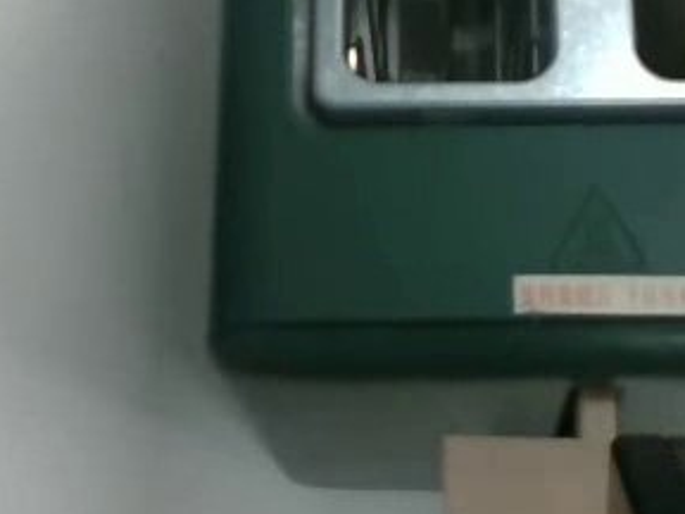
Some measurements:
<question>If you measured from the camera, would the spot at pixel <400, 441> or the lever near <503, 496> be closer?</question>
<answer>The lever near <503, 496></answer>
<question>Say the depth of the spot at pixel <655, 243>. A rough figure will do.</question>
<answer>22 centimeters</answer>
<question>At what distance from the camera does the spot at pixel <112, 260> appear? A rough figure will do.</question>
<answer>40 centimeters</answer>
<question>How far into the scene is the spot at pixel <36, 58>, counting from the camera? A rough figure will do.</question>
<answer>42 centimeters</answer>
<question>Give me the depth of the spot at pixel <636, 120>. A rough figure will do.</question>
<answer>23 centimeters</answer>
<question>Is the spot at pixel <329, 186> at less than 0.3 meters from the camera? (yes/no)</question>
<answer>Yes</answer>
